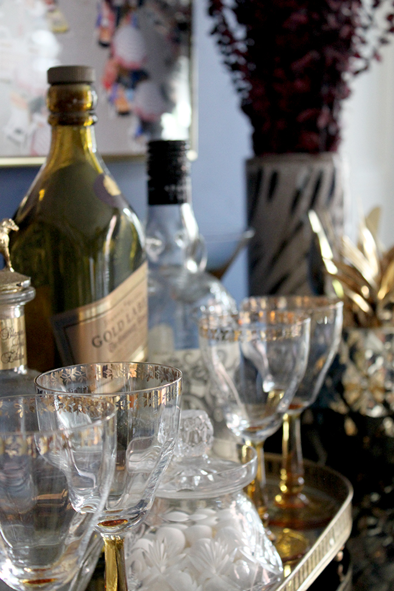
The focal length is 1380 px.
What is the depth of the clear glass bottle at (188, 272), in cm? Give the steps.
Endpoints: (184, 141), (191, 409)
Actual size ≈ 20.6 cm
Apparent size = √((191 − 184)² + (409 − 141)²) = 268 px
Distance = focal length × actual size / apparent size = 1380 × 20.6 / 268 = 106.1 cm
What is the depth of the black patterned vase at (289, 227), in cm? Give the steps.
Endpoints: (294, 152), (294, 295)
Actual size ≈ 13.7 cm
Apparent size = 295 − 152 = 143 px
Distance = focal length × actual size / apparent size = 1380 × 13.7 / 143 = 132.2 cm
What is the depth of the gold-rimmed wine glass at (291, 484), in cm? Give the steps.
Endpoints: (291, 295), (291, 527)
Actual size ≈ 17.2 cm
Apparent size = 527 − 295 = 232 px
Distance = focal length × actual size / apparent size = 1380 × 17.2 / 232 = 102.3 cm
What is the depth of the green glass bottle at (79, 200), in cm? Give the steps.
Endpoints: (56, 65), (90, 362)
Actual size ≈ 20.1 cm
Apparent size = √((90 − 56)² + (362 − 65)²) = 299 px
Distance = focal length × actual size / apparent size = 1380 × 20.1 / 299 = 92.8 cm
